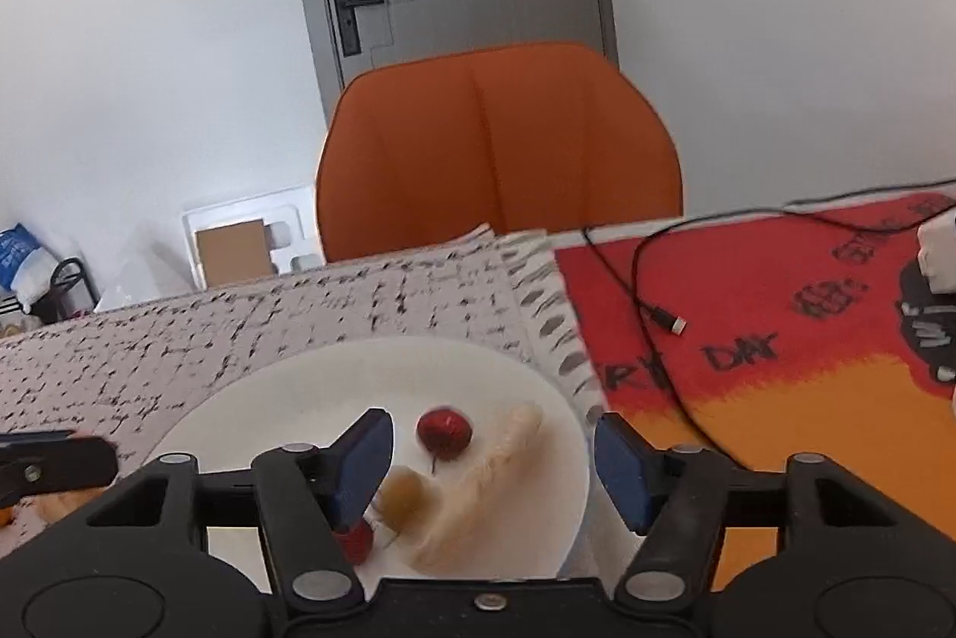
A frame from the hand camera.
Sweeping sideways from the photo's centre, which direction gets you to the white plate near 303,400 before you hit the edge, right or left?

Left.

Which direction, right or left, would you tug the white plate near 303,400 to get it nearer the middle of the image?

Right.

